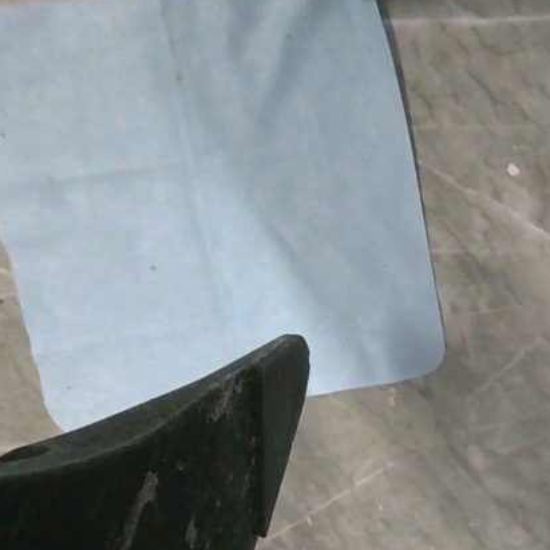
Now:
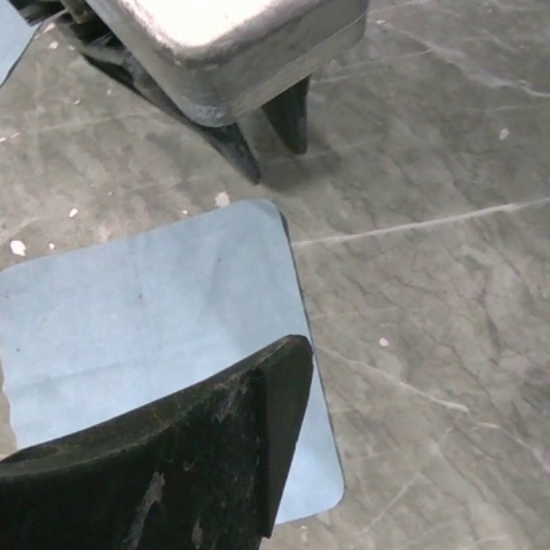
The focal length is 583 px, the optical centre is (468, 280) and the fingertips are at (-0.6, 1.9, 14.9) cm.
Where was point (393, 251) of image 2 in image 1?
[538, 49]
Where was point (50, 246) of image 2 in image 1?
out of view
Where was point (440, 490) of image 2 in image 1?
out of view
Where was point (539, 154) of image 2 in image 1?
out of view
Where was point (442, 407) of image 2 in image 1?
out of view
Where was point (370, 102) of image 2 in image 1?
out of view
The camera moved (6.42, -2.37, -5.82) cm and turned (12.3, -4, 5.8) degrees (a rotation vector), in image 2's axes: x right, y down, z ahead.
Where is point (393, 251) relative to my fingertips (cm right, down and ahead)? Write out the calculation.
Same point in image 1: (538, 49)
Lens distortion: small
Corrected for the turn = (538, 49) rotated by (-12.3, 4, -5.8) degrees = (558, 175)
Parallax in x = 558 - 393 = 165 px
Pixels from centre = 558 - 468 = 90 px
Depth = (focal length · move right - pixels from centre · move ahead) / parallax = (583 · 6.42 - 90 · (-5.82)) / 165 = (3742.86 - (-523.8)) / 165 = 4266.66 / 165 = 25.9 cm
Right of the camera = (x - centre x) · depth / focal length = (393 - 468) · 25.9 / 583 = -3.3 cm
Down from the camera = (y - centre y) · depth / focal length = (251 - 280) · 25.9 / 583 = -1.3 cm
Offset = (right, down, depth) - fingertips = (-3.3, -1.3, 25.9) - (-0.6, 1.9, 14.9) = (-2.7, -3.2, 11.0) cm
Between the fingers? no
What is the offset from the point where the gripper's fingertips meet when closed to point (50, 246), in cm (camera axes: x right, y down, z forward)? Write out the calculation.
Same point in image 1: out of view, so can't triangulate
Depth by eye ≈ 26.1 cm
Right of the camera ≈ -19.0 cm
Down from the camera ≈ -1.5 cm
Offset = (right, down, depth) - fingertips = (-19.0, -1.5, 26.1) - (-0.6, 1.9, 14.9) = (-18.4, -3.4, 11.2) cm
Between the fingers? no
